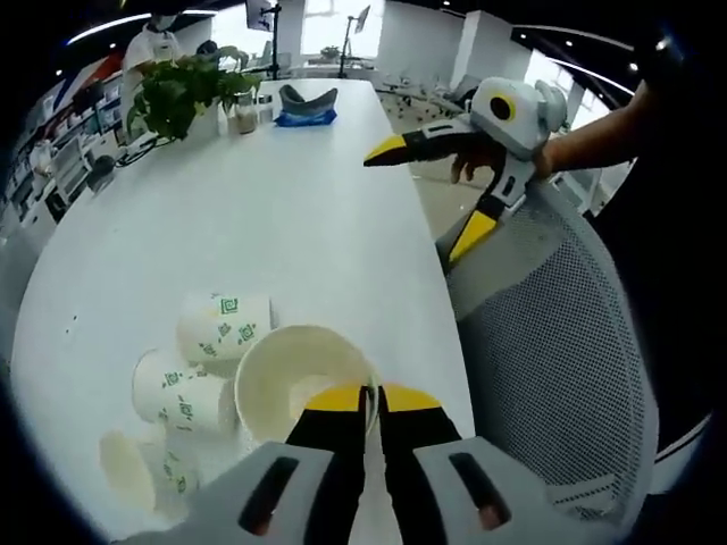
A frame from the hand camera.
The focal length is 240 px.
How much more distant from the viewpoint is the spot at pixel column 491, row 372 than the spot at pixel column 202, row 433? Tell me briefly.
Around 11.0 centimeters deeper.
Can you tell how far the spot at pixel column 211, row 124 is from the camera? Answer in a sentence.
Its depth is about 48.9 centimeters.
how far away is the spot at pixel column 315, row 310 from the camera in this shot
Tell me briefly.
25.6 centimeters from the camera.
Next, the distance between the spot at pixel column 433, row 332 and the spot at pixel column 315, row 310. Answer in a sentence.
It comes to 13.3 centimeters.
